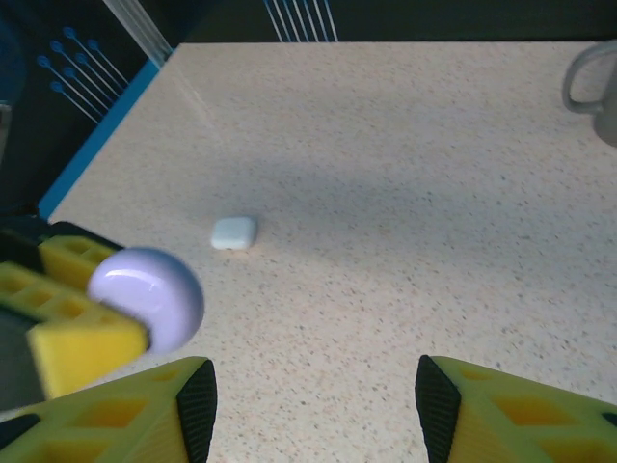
fingertip approach distance the grey mug: 32.7 centimetres
left or right from the jaws to the grey mug: Right
